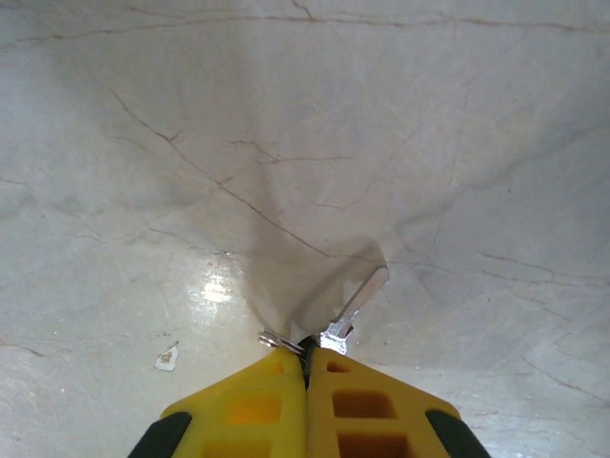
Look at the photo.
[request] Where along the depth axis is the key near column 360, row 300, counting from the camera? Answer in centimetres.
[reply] Depth: 9.4 cm.
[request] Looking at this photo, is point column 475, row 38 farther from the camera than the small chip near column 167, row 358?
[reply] Nope
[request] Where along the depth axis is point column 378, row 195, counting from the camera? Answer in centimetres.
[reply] 8.5 cm or so.
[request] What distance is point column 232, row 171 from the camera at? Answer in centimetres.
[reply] Roughly 8.6 cm.
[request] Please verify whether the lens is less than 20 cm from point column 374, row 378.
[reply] Yep
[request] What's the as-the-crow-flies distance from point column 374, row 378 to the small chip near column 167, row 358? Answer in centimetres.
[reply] It comes to 6.1 cm.
